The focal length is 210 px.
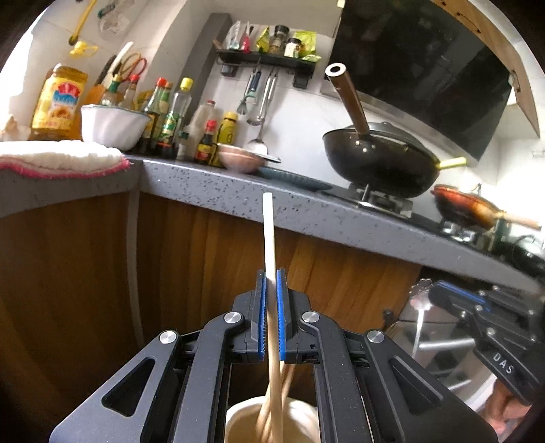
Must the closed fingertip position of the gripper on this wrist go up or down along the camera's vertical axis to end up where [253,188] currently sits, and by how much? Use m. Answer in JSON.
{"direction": "up", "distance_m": 0.076}

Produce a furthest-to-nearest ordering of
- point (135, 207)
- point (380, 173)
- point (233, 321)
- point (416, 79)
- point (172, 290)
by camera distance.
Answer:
point (416, 79)
point (380, 173)
point (172, 290)
point (135, 207)
point (233, 321)

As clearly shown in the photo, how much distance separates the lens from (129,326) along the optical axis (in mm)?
309

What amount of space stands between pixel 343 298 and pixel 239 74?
895 millimetres

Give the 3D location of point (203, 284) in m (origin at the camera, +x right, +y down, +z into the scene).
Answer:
(-0.106, 0.091, 0.301)

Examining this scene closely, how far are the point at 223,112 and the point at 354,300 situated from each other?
808 millimetres

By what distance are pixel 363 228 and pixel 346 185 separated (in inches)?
24.72

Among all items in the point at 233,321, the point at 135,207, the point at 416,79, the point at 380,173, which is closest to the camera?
the point at 233,321

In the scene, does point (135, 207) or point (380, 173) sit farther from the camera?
point (380, 173)

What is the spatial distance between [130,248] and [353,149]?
49.0 cm

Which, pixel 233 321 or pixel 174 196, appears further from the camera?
pixel 174 196

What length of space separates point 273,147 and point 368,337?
80.7cm

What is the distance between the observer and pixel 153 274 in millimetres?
305

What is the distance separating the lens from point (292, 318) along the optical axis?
81 millimetres

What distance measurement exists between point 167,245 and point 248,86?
0.683 m

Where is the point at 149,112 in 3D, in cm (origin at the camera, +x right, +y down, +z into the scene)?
(-34.0, -31.1, 44.5)

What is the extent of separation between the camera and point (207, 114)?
0.675 metres

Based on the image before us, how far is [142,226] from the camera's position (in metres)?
0.287

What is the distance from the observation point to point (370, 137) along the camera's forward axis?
381 millimetres

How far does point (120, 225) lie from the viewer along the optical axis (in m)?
0.259

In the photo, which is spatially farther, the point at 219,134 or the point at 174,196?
the point at 219,134

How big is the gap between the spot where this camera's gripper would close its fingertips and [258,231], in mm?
149

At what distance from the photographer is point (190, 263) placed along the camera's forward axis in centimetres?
29.5

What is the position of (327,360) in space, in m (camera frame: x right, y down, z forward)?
(0.018, 0.043, 0.055)

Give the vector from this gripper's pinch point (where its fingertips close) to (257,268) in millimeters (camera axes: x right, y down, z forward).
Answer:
(-21, 26, 159)

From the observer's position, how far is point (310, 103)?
739 millimetres

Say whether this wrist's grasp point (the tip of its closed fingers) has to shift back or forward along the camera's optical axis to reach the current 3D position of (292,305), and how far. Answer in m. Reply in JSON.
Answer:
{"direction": "back", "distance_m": 0.041}
